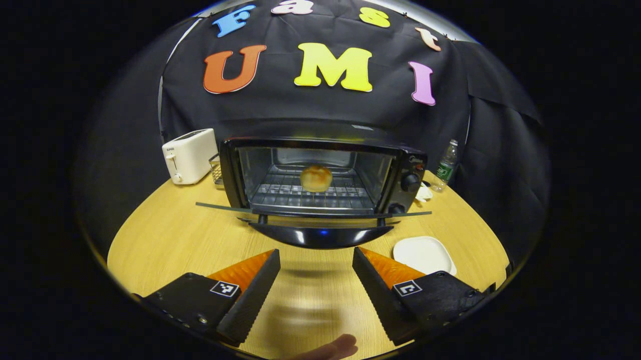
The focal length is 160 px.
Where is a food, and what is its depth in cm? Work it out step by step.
Pixel: (317, 174)
Endpoints: (300, 179), (331, 179)
Apparent size = 331 − 300 = 31 px
Real size ≈ 5.8 cm
Distance = focal length × real size ÷ apparent size = 160 × 5.8 ÷ 31 = 29.9 cm
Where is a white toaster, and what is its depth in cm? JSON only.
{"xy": [190, 150], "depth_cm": 33.7}
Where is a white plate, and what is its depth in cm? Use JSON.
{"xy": [419, 251], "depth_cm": 22.2}
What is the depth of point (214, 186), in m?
0.39
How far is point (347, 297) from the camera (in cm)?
16.2
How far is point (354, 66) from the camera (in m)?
0.49
